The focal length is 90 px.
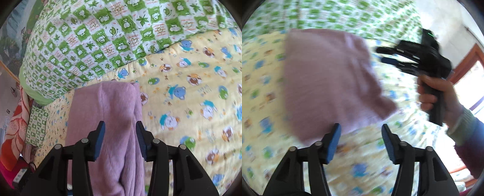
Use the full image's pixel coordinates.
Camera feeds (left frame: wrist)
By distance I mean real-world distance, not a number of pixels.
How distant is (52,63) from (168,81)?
0.41 meters

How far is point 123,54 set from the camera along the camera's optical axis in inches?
10.12

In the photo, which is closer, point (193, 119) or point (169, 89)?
point (193, 119)

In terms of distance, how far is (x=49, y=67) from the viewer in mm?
295

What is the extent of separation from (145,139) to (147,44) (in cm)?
24.0

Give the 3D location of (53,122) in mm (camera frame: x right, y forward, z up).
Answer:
(-431, 474, -143)

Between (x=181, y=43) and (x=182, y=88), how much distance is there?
128mm

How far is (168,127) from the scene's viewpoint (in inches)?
5.78

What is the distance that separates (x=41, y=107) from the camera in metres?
0.63

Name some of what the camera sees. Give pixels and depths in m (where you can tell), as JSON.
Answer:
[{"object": "green quilt", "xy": [105, 38], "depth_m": 0.214}, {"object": "small pillow", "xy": [37, 126]}, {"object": "cloth", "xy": [105, 108]}]

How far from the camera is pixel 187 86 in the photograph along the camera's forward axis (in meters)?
0.15

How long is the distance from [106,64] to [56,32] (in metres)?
0.22

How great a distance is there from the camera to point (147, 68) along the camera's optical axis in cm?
23.2

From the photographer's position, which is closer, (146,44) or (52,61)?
(146,44)

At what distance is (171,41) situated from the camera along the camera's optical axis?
0.592ft

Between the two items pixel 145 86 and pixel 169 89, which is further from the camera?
pixel 145 86

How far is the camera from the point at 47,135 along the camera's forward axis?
1.691 feet

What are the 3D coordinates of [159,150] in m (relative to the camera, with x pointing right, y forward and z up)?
(0.033, 0.065, -0.042)
